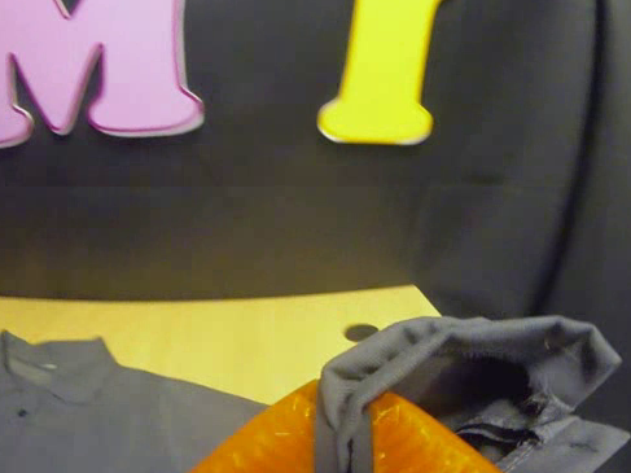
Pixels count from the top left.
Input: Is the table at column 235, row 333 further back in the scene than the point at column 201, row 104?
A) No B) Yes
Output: B
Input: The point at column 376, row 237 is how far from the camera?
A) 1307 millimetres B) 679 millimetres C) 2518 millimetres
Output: B
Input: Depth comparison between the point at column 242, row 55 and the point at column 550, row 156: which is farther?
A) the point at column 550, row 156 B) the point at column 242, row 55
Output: A
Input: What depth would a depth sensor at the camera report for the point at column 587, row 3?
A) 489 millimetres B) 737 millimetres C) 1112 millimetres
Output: A
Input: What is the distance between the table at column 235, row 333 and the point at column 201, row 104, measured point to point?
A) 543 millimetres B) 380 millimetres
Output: B
